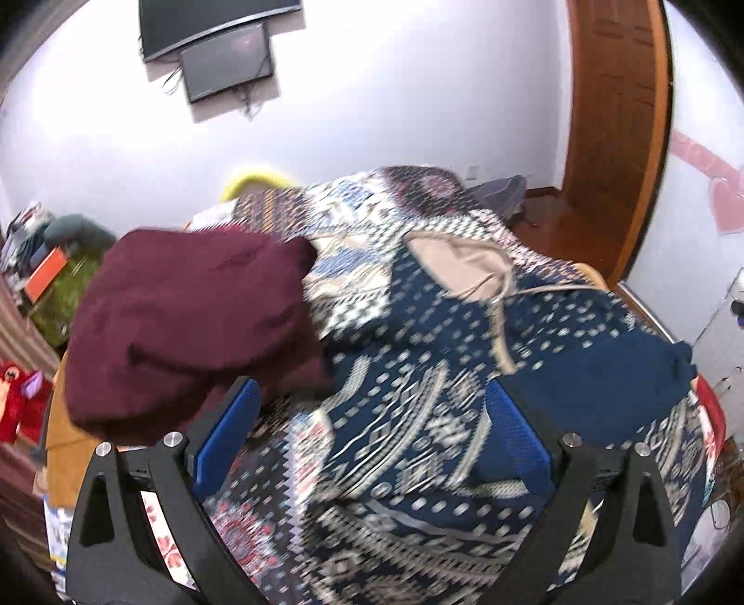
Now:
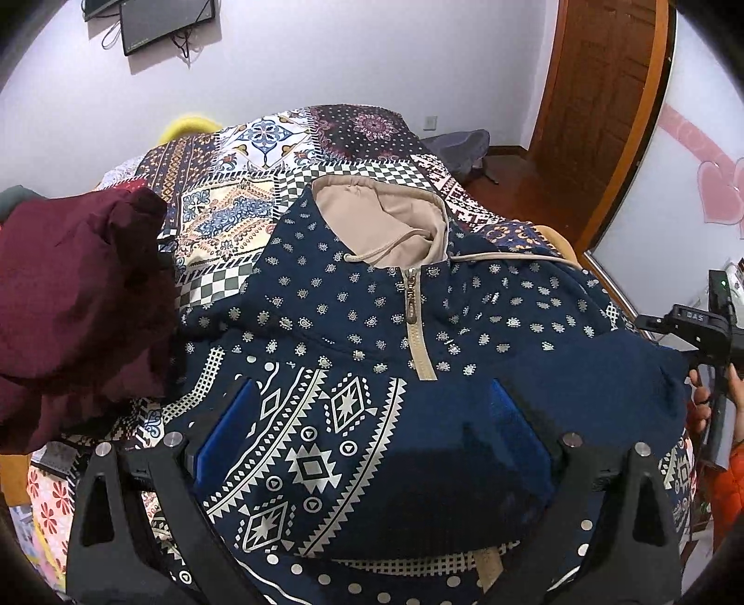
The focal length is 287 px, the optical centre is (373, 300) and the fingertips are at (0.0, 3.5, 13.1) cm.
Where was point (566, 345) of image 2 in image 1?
[596, 344]
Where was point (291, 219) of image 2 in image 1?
[401, 266]
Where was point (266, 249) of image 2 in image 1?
[391, 288]
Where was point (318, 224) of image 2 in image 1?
[420, 270]
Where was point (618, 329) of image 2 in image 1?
[634, 329]
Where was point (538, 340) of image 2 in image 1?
[579, 342]
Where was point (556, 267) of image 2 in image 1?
[590, 293]
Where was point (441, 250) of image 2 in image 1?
[511, 287]
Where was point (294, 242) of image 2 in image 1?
[407, 283]
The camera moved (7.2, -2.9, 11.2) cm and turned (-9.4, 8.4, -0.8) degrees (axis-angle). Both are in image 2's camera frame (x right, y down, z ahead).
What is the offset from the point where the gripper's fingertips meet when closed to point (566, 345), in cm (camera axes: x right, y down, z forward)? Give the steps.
Match in image 1: (596, 344)
Lens distortion: too large to triangulate
Depth by eye: about 19.7 cm
Right of the camera: about 16.0 cm
Down from the camera: about 3.8 cm
Offset = (right, down, depth) - fingertips = (16.0, 3.8, 19.7) - (0.0, 3.5, 13.1) = (16.0, 0.3, 6.6) cm
Between the fingers? no
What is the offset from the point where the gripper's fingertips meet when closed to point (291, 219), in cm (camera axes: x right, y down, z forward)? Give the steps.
Match in image 1: (401, 266)
Lens distortion: too large to triangulate
Depth by eye: about 30.7 cm
Right of the camera: about -9.4 cm
Down from the camera: about -9.2 cm
Offset = (right, down, depth) - fingertips = (-9.4, -9.2, 30.7) - (0.0, 3.5, 13.1) = (-9.4, -12.7, 17.6) cm
Between the fingers? no
